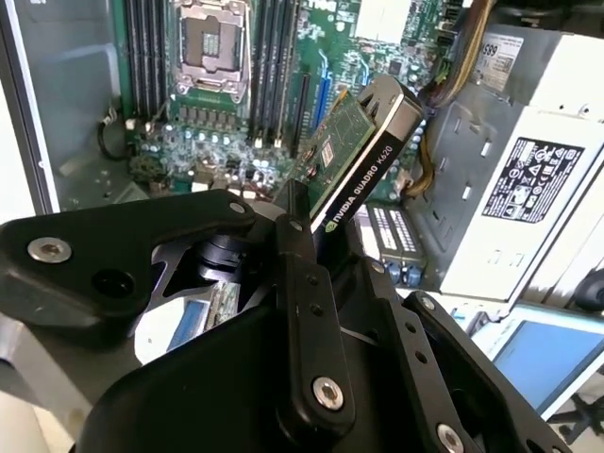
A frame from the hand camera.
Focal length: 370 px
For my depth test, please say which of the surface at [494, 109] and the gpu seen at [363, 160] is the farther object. The surface at [494, 109].
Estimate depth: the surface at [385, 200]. 44.3 cm.
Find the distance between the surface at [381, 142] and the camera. 12.2 cm.
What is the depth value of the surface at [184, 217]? 9.4 cm.
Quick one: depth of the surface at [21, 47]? 22.8 cm.
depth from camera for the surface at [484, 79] 30.7 cm.
